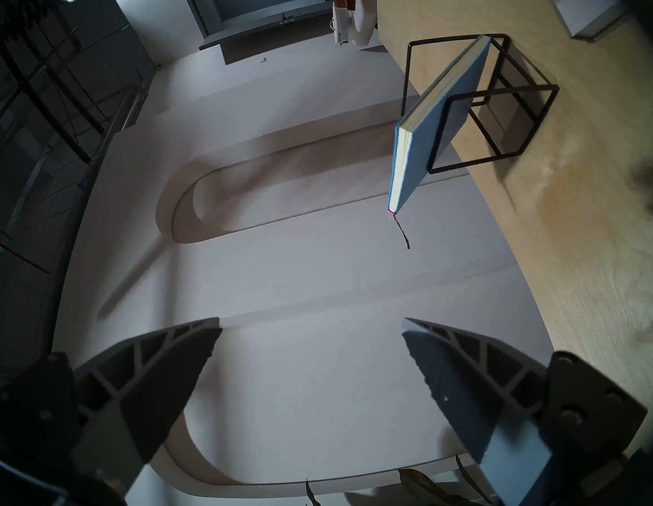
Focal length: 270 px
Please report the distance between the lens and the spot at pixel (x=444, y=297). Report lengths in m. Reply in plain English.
Looks like 1.4 metres.
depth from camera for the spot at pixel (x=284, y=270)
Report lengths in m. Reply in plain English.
1.4 metres or so.
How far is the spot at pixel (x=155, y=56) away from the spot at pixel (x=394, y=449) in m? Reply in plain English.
It's about 5.1 metres.
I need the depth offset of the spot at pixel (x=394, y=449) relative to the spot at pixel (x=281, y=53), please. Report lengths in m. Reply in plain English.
-1.7 metres.
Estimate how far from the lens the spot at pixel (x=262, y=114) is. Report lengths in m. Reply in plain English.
2.0 metres or so.
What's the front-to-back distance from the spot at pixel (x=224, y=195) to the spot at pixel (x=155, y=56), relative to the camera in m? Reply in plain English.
It's 1.3 metres deeper.
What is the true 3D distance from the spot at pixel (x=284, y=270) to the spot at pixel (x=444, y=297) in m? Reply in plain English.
Close to 0.8 metres.
